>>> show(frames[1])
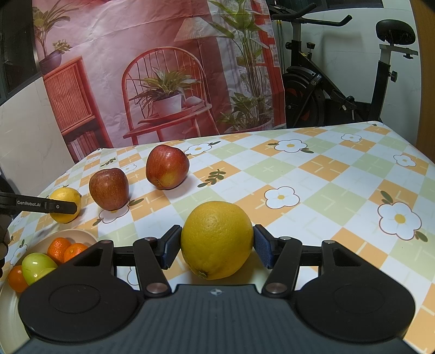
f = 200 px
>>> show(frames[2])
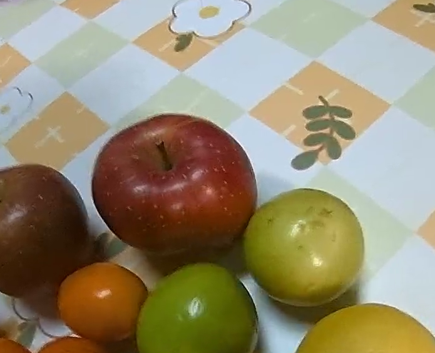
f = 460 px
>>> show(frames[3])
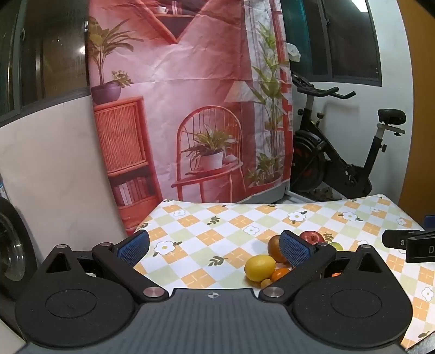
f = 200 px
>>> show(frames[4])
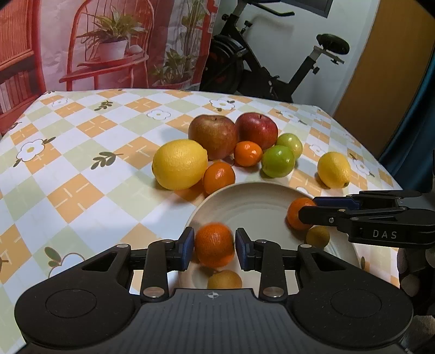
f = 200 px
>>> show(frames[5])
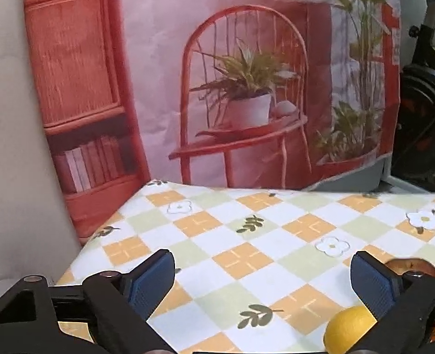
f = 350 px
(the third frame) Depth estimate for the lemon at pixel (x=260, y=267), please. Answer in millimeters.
363 mm
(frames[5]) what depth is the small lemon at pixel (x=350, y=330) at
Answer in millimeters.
244 mm
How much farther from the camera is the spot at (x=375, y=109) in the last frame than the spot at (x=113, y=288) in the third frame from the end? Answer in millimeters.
1154 mm
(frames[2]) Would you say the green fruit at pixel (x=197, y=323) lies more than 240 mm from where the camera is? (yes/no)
no
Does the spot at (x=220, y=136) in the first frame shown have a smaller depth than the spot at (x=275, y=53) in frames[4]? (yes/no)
yes
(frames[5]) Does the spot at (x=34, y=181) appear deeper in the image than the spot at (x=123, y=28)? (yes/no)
yes
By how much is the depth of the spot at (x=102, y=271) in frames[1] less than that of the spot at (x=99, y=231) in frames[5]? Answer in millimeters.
465 mm
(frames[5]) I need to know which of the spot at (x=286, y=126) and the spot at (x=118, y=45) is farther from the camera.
the spot at (x=286, y=126)
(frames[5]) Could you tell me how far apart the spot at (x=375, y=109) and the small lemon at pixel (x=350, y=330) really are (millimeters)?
1150 mm
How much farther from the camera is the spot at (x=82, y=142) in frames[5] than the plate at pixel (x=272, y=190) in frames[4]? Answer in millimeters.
510 mm
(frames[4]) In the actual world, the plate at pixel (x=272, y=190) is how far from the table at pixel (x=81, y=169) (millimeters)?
242 mm
